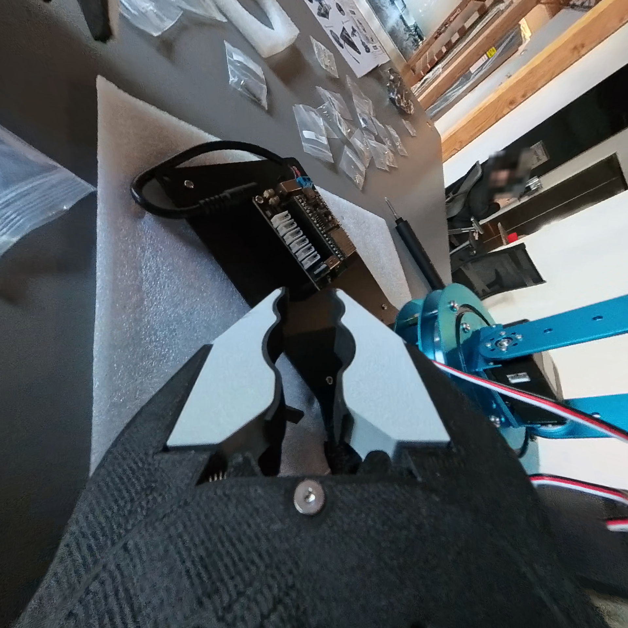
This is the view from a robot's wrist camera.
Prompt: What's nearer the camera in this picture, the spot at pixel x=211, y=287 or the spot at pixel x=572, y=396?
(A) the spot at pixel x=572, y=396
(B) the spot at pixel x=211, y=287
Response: B

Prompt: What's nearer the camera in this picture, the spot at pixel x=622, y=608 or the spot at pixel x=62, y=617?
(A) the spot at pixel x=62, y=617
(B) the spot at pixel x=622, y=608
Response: A

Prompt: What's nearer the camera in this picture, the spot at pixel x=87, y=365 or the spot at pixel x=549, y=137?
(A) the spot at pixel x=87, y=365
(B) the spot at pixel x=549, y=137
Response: A

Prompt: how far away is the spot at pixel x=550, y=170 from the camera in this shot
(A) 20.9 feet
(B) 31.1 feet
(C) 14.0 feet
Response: C

